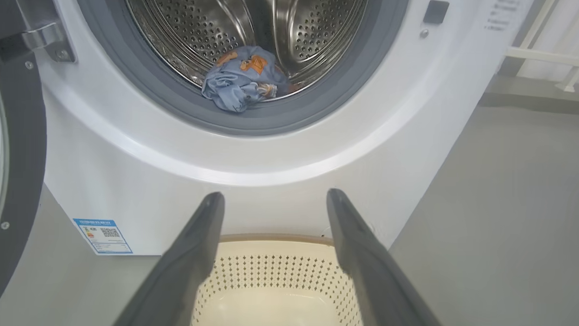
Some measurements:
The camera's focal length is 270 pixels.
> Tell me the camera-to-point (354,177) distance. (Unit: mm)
The depth is 385 mm.
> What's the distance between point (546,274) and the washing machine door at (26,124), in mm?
About 872 mm.
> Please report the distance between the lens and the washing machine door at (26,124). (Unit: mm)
It's roughly 218 mm from the lens.
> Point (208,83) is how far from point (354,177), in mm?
Roughly 244 mm in a straight line.
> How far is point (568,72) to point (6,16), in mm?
About 1906 mm apart.
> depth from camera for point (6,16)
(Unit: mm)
Around 188 mm.
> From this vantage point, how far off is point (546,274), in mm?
Roughly 539 mm.
